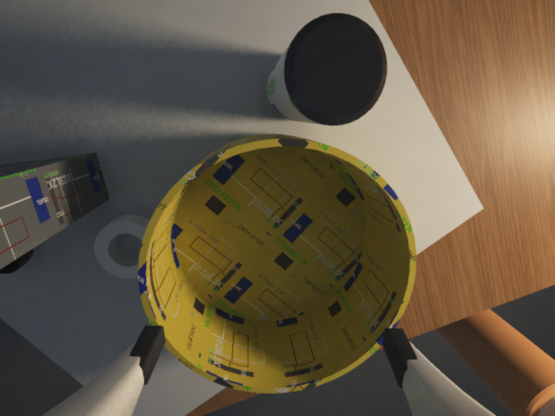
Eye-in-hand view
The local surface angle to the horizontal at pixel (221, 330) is 88 degrees.
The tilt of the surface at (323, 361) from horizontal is 89 degrees.
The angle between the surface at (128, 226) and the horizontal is 1 degree.
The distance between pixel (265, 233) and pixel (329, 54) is 188 millimetres.
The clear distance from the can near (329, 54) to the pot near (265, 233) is 11 millimetres.
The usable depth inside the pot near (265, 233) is 86 millimetres.
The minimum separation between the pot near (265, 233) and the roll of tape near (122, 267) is 6 millimetres.
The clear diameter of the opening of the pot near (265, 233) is 188 millimetres.
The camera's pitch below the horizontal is 73 degrees.
